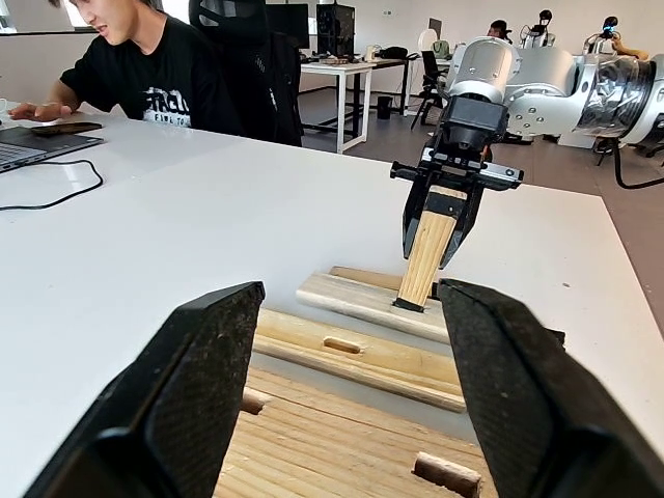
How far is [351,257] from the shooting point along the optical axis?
367 millimetres

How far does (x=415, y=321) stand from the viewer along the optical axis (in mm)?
266

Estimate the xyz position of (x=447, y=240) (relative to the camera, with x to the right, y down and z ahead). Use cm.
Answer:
(8.4, -2.2, 24.7)

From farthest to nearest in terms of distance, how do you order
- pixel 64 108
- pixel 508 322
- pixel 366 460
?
pixel 64 108
pixel 366 460
pixel 508 322

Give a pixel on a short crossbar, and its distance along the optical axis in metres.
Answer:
(429, 250), 0.248 metres

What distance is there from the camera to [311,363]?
0.24 m

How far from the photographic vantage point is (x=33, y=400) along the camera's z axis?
22.2 cm

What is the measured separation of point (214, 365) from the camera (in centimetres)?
6.8

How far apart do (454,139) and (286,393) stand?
0.21 meters

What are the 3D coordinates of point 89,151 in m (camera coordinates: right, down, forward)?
(-0.517, -0.240, 0.646)

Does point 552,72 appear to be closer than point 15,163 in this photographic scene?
Yes

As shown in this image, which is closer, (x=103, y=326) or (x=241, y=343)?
(x=241, y=343)

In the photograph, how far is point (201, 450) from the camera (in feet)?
0.21

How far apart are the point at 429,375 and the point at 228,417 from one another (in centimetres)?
18.6

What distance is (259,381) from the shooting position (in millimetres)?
215

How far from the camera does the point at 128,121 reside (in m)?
0.86

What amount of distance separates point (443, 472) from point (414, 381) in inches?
2.46

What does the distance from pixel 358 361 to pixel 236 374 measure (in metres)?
0.17
